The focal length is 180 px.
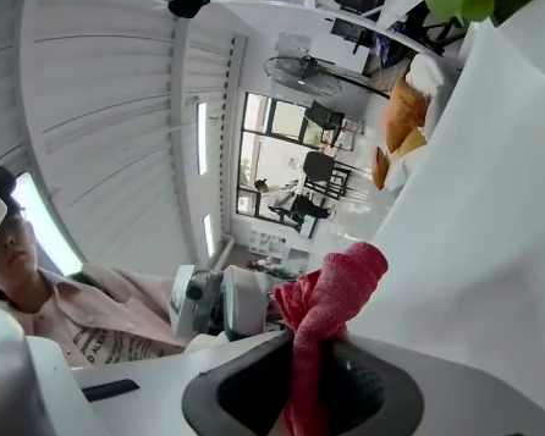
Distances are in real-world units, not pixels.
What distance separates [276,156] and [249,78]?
1.862 meters

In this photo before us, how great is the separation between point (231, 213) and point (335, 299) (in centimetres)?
543.1

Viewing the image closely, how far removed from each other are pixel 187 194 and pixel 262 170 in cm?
203.0

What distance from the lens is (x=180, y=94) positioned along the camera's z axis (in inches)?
94.04

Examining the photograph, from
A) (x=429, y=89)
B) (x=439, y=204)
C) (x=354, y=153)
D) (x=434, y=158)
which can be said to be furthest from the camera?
(x=354, y=153)

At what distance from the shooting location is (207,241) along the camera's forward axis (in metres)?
4.500

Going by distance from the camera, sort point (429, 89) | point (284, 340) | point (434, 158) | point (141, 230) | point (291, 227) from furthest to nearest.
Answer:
point (291, 227) → point (141, 230) → point (429, 89) → point (434, 158) → point (284, 340)

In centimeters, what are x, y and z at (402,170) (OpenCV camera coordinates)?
(69.2, -28.1, 85.0)

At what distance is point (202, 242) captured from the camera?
4324 mm

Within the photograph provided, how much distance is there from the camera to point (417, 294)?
0.438 ft

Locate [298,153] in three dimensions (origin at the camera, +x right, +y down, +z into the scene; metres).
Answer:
(0.594, -1.560, 4.343)

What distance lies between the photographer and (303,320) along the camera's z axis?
86 mm

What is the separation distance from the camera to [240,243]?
545.6 centimetres

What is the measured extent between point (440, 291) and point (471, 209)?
7.5cm

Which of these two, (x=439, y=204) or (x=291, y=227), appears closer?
(x=439, y=204)

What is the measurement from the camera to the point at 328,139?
11.216ft

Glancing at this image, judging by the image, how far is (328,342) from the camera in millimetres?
77

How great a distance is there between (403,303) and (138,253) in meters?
3.300

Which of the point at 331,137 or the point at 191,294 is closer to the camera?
the point at 191,294

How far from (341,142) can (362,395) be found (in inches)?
150.62

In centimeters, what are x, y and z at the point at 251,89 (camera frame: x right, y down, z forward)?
(-54.6, -280.6, 376.1)

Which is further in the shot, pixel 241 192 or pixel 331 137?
pixel 241 192

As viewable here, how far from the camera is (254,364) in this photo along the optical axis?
0.205 feet
